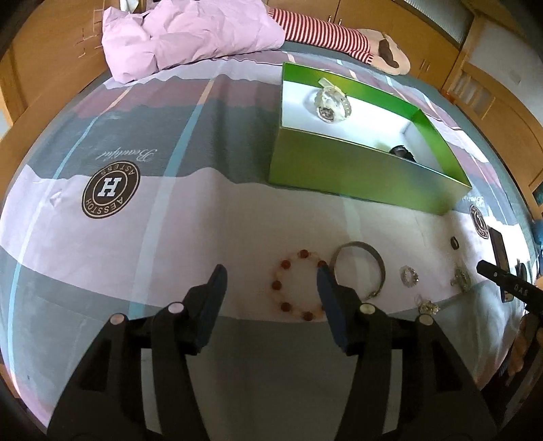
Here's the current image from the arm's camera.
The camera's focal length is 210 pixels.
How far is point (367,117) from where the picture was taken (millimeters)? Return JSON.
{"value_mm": 324}
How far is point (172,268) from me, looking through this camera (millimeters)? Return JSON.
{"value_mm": 155}
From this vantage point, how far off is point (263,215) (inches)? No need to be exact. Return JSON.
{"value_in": 8}
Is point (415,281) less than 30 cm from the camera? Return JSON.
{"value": true}
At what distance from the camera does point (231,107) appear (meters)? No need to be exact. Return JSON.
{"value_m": 0.29}
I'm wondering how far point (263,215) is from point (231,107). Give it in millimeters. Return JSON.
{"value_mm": 197}
